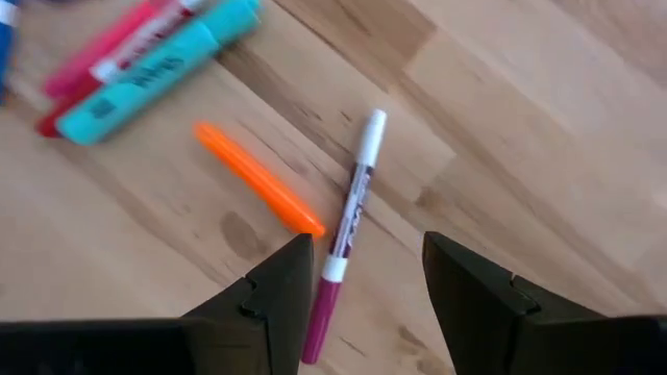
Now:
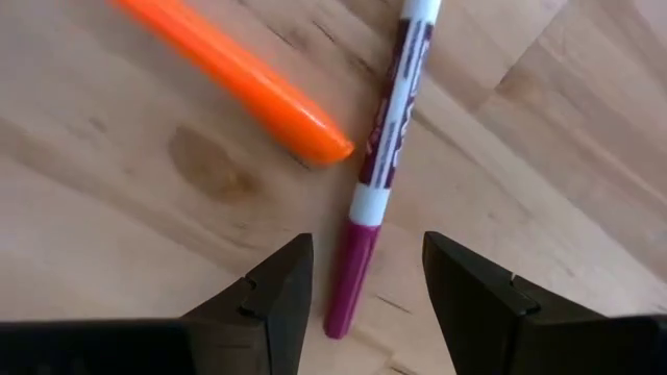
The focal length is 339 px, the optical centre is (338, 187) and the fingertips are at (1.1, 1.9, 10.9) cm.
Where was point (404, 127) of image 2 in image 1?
[355, 221]
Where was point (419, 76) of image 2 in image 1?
[364, 193]
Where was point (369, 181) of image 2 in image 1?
[333, 252]
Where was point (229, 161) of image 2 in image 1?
[255, 236]
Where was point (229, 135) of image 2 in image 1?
[256, 220]
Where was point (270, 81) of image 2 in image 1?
[279, 189]
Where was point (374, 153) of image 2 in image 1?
[336, 235]
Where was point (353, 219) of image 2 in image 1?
[324, 277]
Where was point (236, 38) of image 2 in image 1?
[266, 166]
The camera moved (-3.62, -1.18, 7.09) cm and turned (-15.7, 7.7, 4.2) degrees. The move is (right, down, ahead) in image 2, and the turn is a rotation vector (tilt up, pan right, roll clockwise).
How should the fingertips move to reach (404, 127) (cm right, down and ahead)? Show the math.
Match in image 1: (355, 221)
Lens distortion: small
Corrected for the turn = (355, 221) rotated by (15.7, -7.7, -4.2) degrees = (308, 128)
Parallax in x = 308 - 404 = -96 px
Pixels from centre = 308 - 338 = -30 px
Depth = (focal length * move right - pixels from centre * move ahead) / parallax = (339 * (-3.62) - (-30) * 7.09) / (-96) = (-1227.18 - (-212.7)) / (-96) = -1014.48 / (-96) = 10.6 cm
Right of the camera = (x - centre x) * depth / focal length = (404 - 338) * 10.6 / 339 = 2.1 cm
Down from the camera = (y - centre y) * depth / focal length = (127 - 187) * 10.6 / 339 = -1.9 cm
Offset = (right, down, depth) - fingertips = (2.1, -1.9, 10.6) - (1.1, 1.9, 10.9) = (1.0, -3.8, -0.3) cm
Between the fingers? no
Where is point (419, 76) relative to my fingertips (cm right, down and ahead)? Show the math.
Match in image 1: (364, 193)
Lens distortion: small
Corrected for the turn = (364, 193) rotated by (15.7, -7.7, -4.2) degrees = (315, 98)
Parallax in x = 315 - 419 = -104 px
Pixels from centre = 315 - 338 = -23 px
Depth = (focal length * move right - pixels from centre * move ahead) / parallax = (339 * (-3.62) - (-23) * 7.09) / (-104) = (-1227.18 - (-163.07)) / (-104) = -1064.11 / (-104) = 10.2 cm
Right of the camera = (x - centre x) * depth / focal length = (419 - 338) * 10.2 / 339 = 2.4 cm
Down from the camera = (y - centre y) * depth / focal length = (76 - 187) * 10.2 / 339 = -3.3 cm
Offset = (right, down, depth) - fingertips = (2.4, -3.3, 10.2) - (1.1, 1.9, 10.9) = (1.3, -5.2, -0.7) cm
Between the fingers? no
